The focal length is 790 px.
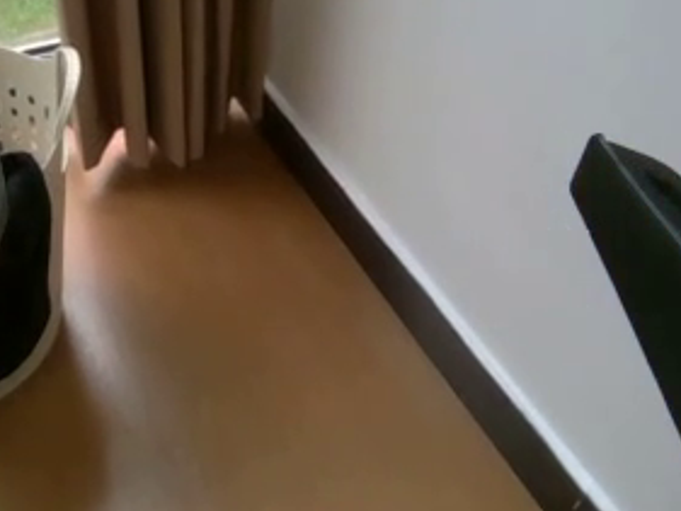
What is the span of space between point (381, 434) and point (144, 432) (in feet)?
0.899

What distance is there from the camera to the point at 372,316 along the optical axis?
41.62 inches

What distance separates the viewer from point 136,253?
108.4 cm

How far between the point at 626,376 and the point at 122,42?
739 mm

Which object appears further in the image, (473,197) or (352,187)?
(352,187)

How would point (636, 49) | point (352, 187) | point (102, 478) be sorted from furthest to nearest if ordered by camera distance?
1. point (352, 187)
2. point (102, 478)
3. point (636, 49)

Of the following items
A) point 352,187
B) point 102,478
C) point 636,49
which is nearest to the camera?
point 636,49

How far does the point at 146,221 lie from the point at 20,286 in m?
0.413

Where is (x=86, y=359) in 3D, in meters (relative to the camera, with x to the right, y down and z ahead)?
(-0.318, 0.131, 0.953)

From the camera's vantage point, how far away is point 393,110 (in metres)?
0.941

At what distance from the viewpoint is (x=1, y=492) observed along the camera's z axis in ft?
2.709

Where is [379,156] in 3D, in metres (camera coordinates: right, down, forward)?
(0.047, -0.127, 1.005)

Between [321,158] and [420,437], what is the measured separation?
41.9 centimetres

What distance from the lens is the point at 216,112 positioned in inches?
49.30

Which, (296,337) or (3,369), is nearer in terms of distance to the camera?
(3,369)

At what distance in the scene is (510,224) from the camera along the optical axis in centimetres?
83.5

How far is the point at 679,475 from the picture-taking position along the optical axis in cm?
75.0

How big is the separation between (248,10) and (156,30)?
159 millimetres

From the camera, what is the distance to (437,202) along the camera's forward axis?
932 mm

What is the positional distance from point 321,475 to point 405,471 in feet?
0.309

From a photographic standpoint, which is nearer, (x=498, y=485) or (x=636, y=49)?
(x=636, y=49)

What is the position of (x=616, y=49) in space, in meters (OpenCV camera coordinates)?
(0.220, -0.166, 0.649)

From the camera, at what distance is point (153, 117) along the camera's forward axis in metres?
1.183
